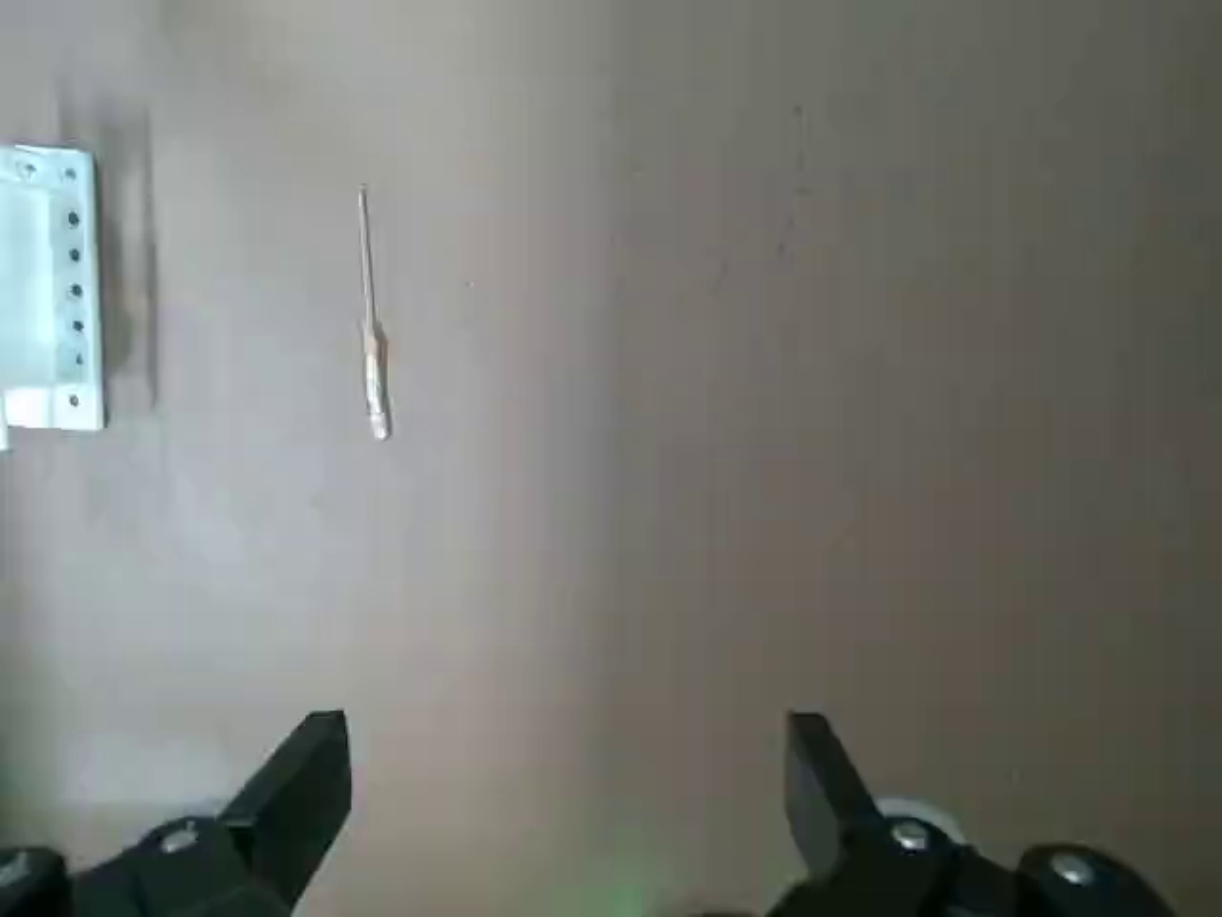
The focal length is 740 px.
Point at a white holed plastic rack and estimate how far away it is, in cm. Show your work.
Pixel: (48, 190)
Edge pixels: (52, 148), (52, 426)
Size in the image = 426 - 148 = 278 px
Real size ≈ 22.0 cm
Depth = focal length · real size / size in the image = 740 · 22.0 / 278 = 58.6 cm
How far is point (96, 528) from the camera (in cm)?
63.3
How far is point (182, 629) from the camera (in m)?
0.65
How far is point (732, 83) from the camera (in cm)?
53.0
